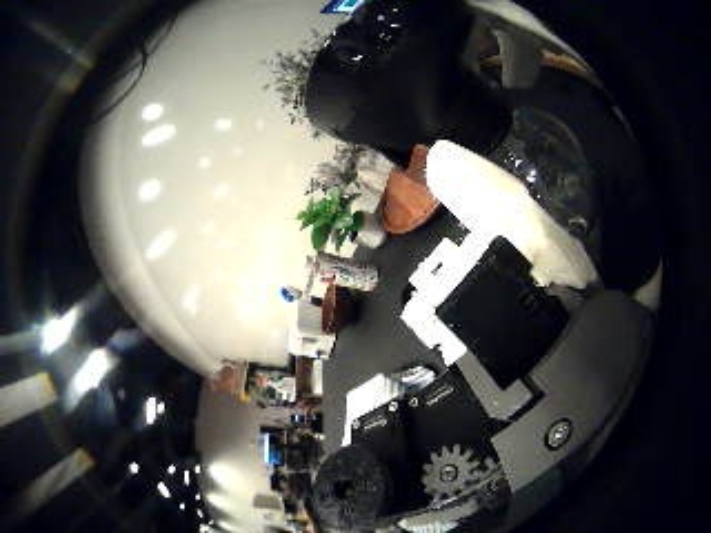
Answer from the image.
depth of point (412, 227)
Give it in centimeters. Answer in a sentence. The range from the camera to point (412, 227) is 28.8 cm.
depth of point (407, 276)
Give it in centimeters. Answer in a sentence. The range from the camera to point (407, 276) is 33.8 cm.
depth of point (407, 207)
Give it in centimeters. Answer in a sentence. The range from the camera to point (407, 207) is 32.7 cm.
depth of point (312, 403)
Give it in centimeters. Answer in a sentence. The range from the camera to point (312, 403) is 114.1 cm.
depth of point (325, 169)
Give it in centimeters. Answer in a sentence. The range from the camera to point (325, 169) is 43.1 cm.
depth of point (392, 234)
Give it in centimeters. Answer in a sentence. The range from the camera to point (392, 234) is 44.4 cm.
